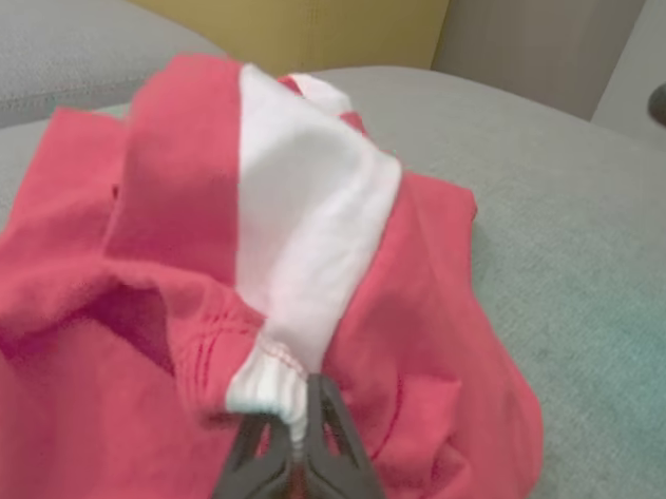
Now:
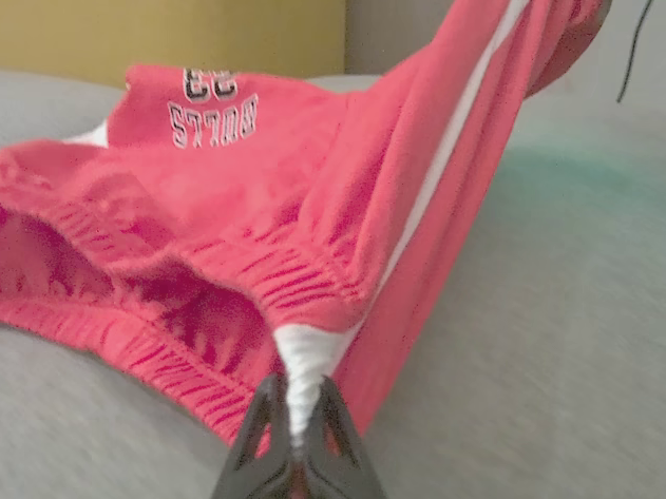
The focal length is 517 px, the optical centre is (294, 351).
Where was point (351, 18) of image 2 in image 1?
[453, 10]
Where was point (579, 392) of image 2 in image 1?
out of view
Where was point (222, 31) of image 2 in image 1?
out of view
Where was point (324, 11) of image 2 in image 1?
out of view
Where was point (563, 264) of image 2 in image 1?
[623, 396]
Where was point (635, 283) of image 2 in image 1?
out of view
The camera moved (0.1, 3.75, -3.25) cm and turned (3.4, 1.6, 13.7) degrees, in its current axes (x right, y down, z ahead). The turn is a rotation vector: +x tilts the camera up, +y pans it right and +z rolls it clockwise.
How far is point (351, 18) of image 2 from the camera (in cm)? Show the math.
In image 1: (453, 10)
Lens distortion: too large to triangulate
Estimated depth ≈ 81.4 cm
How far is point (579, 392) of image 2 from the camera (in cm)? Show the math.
In image 1: out of view, so can't triangulate
Estimated depth ≈ 16.8 cm
